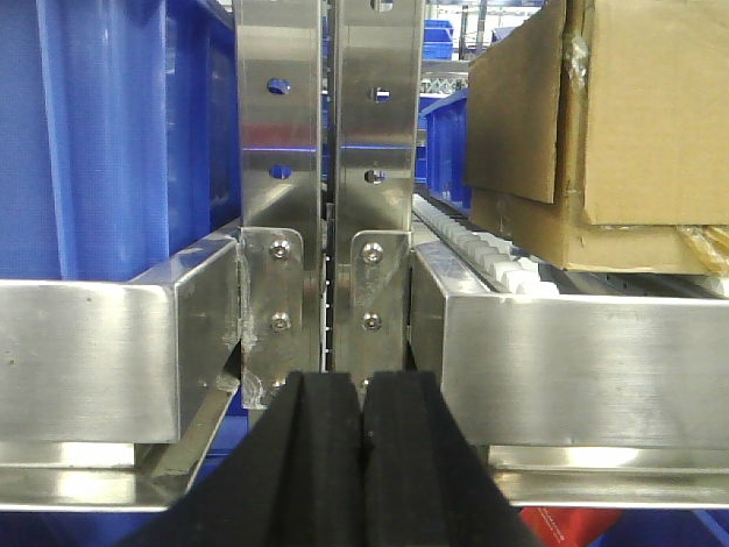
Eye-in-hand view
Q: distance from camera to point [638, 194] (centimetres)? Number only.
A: 33.6
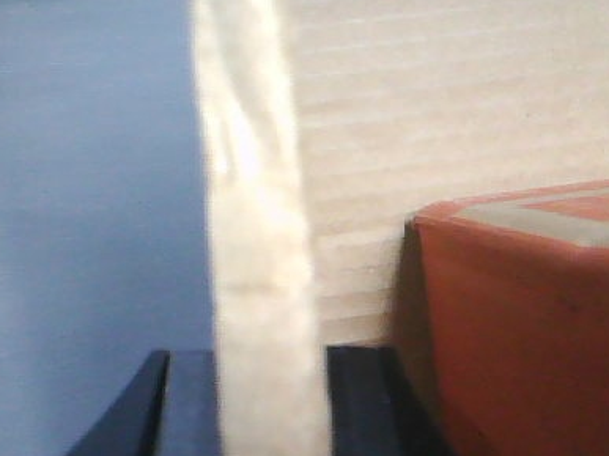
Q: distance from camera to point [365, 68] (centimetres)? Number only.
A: 23.4
